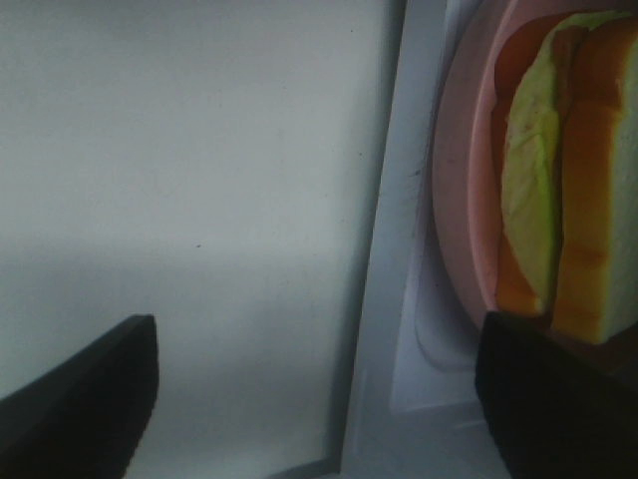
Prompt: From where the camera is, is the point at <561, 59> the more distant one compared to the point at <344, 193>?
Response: no

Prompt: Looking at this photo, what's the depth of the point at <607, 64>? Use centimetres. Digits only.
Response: 20.7

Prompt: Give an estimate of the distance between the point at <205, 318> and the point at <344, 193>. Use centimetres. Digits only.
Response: 9.2

